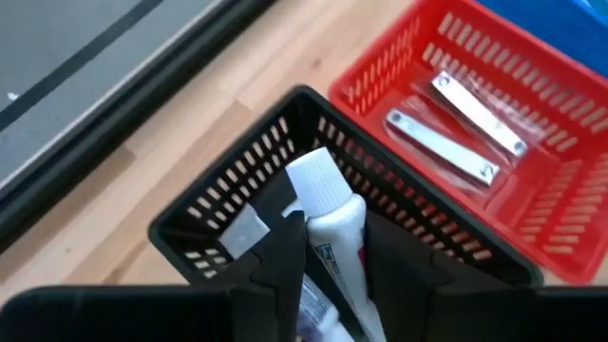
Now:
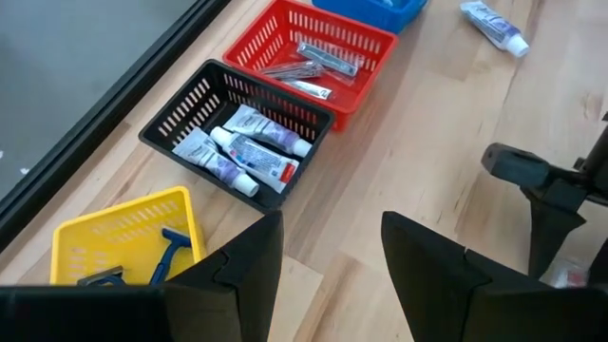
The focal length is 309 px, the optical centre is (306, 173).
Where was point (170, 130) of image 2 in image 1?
[207, 207]
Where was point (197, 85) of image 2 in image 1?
[268, 130]
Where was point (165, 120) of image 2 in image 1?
[202, 194]
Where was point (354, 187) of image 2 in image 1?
out of view
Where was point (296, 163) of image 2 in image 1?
hidden
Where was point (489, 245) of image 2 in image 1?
out of view
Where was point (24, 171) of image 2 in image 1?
[12, 98]
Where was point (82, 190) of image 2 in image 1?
[37, 265]
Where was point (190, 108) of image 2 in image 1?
[248, 168]
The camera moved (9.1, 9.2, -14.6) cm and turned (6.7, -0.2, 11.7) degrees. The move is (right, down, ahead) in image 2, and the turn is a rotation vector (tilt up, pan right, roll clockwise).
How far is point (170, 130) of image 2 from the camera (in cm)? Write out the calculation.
Match in image 1: (207, 207)
Lens distortion: small
Without the rotation = (207, 207) rotated by (-6.7, 0.2, -11.7) degrees = (219, 264)
Parallax in y = 264 − 130 = 134 px
Pixels from centre = 264 − 173 = 91 px
Depth = (focal length × move down − pixels from centre × move ahead) ÷ parallax = (309 × 9.2 − 91 × (-14.6)) ÷ 134 = (2842.8 − (-1328.6)) ÷ 134 = 4171.4 ÷ 134 = 31.1 cm
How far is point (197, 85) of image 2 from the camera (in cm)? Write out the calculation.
Match in image 1: (268, 130)
Lens distortion: small
Without the rotation = (268, 130) rotated by (-6.7, 0.2, -11.7) degrees = (265, 175)
Parallax in y = 175 − 85 = 90 px
Pixels from centre = 175 − 173 = 2 px
Depth = (focal length × move down − pixels from centre × move ahead) ÷ parallax = (309 × 9.2 − 2 × (-14.6)) ÷ 90 = (2842.8 − (-29.2)) ÷ 90 = 2872 ÷ 90 = 31.9 cm
